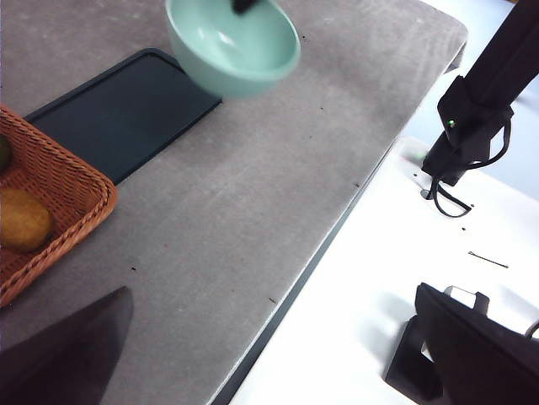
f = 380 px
The lateral shift required before the jaws line up with the bowl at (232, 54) is 5.7 cm to the left.
Compared with the jaws, the wicker basket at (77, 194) is off to the left.
Looking down the gripper's axis, the fingertips are behind the wicker basket by 30.0 cm.
In the wrist camera image, the vertical offset of the bowl from the gripper's pointing line is 7.8 cm up.
Looking through the camera, the bowl is about 49.9 cm away.
